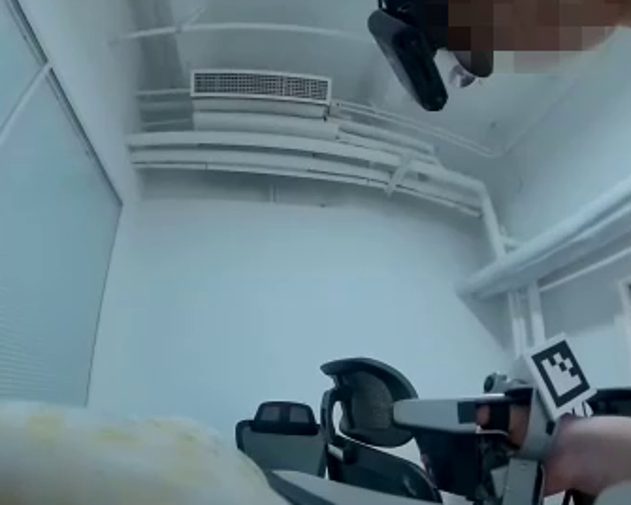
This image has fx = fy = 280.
Could you figure out which of the surface at (117, 387) and the surface at (147, 80) is farther away? Answer: surface at (147, 80)
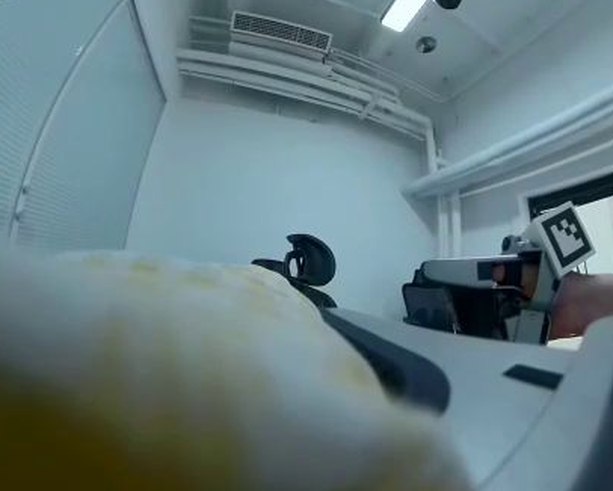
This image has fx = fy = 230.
Could you figure out which of the surface at (160, 219) and the surface at (360, 80) is farther away? Answer: surface at (360, 80)
